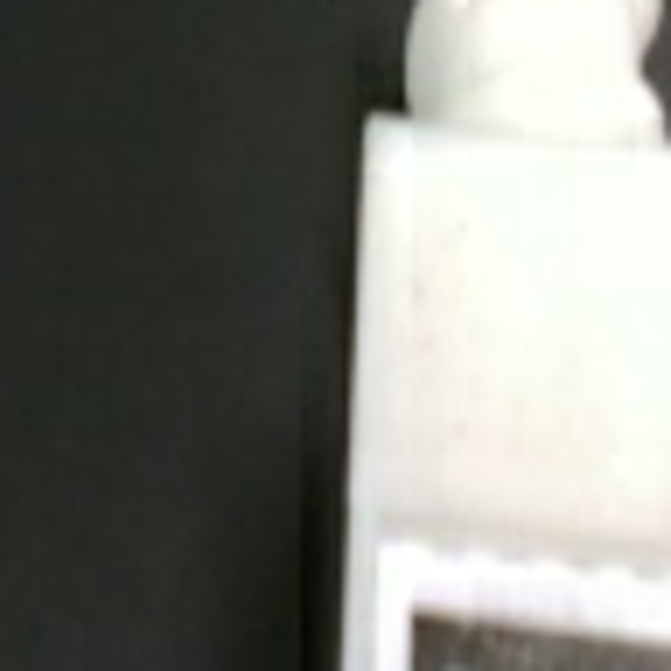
The image puts pixel <471, 506> at a depth of 0.078 m.
From the viewpoint, pixel <248, 192> is farther than pixel <646, 611> by approximately 0.045 m.
Seen from the camera, pixel <625, 80> lies at a depth of 0.094 m.
The estimated distance from pixel <471, 506> to pixel <248, 192> is 0.049 m.
Looking through the camera, pixel <548, 660> is about 0.075 m away.
The scene depth at pixel <185, 220> is 0.120 m.
